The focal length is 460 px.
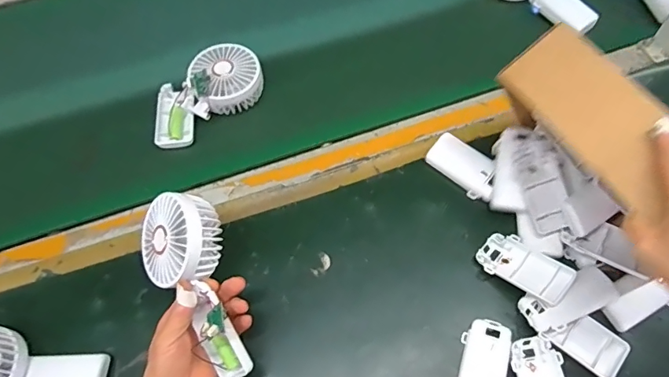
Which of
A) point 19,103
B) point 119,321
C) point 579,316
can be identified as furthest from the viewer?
point 19,103

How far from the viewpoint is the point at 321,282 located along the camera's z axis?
494mm

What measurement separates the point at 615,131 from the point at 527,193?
0.464ft

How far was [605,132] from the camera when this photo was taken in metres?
0.356

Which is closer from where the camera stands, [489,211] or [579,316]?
[579,316]

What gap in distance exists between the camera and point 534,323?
0.441m

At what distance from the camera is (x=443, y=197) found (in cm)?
52.8

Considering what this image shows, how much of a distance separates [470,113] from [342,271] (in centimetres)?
26.0

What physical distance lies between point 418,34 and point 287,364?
1.559ft

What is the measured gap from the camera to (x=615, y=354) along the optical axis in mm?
428

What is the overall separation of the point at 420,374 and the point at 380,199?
0.196m

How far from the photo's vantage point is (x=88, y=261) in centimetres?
51.9

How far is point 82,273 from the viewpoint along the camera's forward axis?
51.3 cm

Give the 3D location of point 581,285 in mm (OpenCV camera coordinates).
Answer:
(251, 98, 445)

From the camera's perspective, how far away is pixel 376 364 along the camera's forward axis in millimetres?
455

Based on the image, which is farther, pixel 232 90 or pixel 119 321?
pixel 232 90

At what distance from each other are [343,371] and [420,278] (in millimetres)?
127

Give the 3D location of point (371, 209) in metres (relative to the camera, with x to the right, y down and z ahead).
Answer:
(0.044, 0.026, 0.528)

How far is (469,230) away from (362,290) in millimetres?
139

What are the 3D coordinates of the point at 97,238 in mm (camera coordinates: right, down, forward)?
(-263, 58, 531)

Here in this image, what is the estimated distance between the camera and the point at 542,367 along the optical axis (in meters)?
0.429

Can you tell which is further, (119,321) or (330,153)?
(330,153)

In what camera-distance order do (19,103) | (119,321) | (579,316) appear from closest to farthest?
1. (579,316)
2. (119,321)
3. (19,103)
